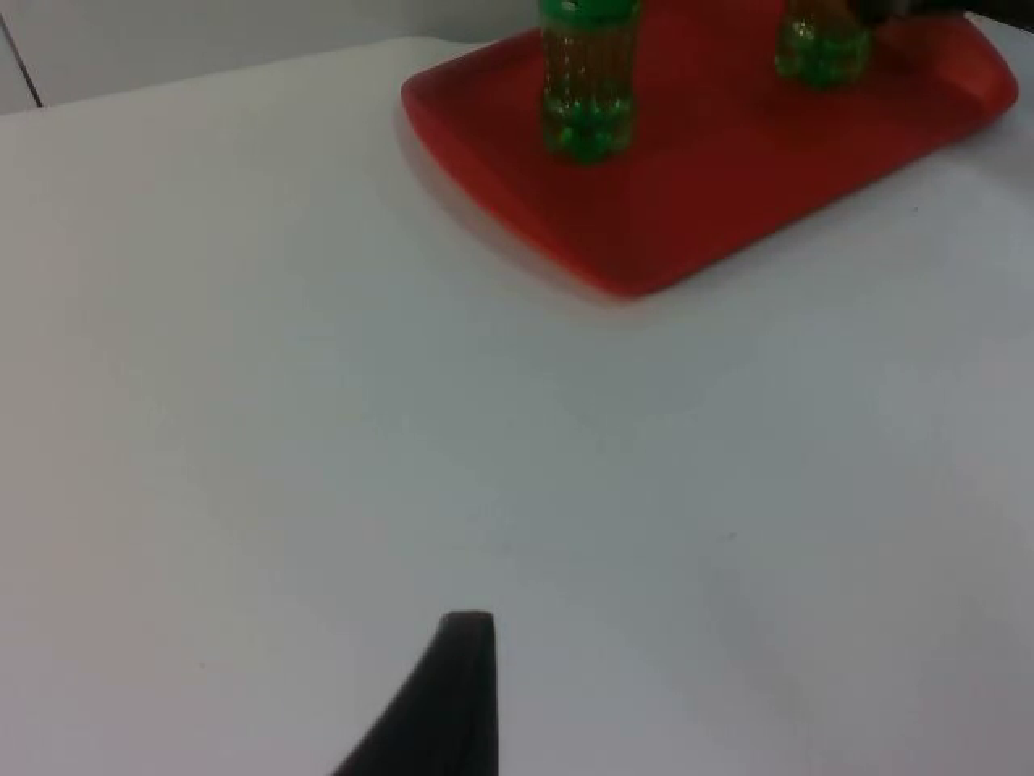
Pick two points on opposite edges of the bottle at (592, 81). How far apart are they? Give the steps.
Physical size ~ 5.2 cm
Edges: (545, 81), (630, 81)
Apparent size = 630 - 545 = 85 px
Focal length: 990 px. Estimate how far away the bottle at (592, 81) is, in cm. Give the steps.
Distance from the camera = focal length * physical size / apparent size = 990 * 5.2 / 85 = 60.6 cm
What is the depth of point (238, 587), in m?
0.448
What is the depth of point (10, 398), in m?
0.521
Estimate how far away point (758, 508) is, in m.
0.473
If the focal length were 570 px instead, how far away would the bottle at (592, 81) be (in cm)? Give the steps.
Distance from the camera = focal length * physical size / apparent size = 570 * 5.2 / 85 = 34.9 cm
